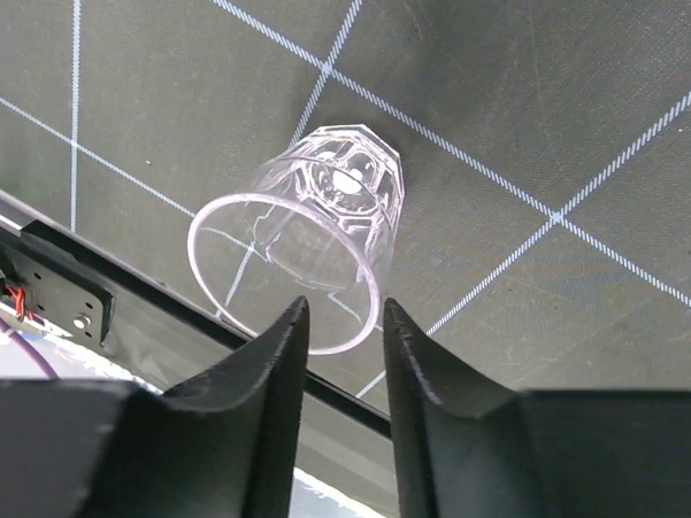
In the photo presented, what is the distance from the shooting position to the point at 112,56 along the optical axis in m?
0.19

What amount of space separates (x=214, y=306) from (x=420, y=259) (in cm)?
14.4

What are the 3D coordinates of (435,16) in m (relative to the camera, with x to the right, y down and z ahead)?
(0.029, -0.078, 0.143)

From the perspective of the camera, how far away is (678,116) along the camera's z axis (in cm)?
13.8

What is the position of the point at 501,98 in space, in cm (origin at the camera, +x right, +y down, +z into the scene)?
(5.4, -5.5, 15.2)

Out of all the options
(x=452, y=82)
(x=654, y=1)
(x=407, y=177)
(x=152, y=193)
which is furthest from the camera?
(x=152, y=193)

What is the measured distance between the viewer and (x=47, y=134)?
0.24 metres

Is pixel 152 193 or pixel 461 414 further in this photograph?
pixel 152 193

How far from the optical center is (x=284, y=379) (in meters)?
0.09

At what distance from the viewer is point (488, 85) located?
5.93 inches

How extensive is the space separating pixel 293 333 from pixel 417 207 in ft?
0.32

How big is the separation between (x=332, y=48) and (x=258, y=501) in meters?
0.14

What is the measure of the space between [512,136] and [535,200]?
0.092 ft

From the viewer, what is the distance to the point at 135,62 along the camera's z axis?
0.626 feet

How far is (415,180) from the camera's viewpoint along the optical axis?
18.2 centimetres

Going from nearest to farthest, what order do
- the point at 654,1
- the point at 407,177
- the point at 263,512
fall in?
the point at 263,512 < the point at 654,1 < the point at 407,177

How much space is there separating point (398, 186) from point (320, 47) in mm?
60

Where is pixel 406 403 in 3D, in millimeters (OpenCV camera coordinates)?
(11, 26, 80)

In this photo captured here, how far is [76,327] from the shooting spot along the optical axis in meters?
0.34

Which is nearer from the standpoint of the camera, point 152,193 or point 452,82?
point 452,82

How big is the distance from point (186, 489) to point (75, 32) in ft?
0.70

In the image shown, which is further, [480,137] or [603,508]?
[480,137]

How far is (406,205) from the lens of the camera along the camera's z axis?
19.1 cm
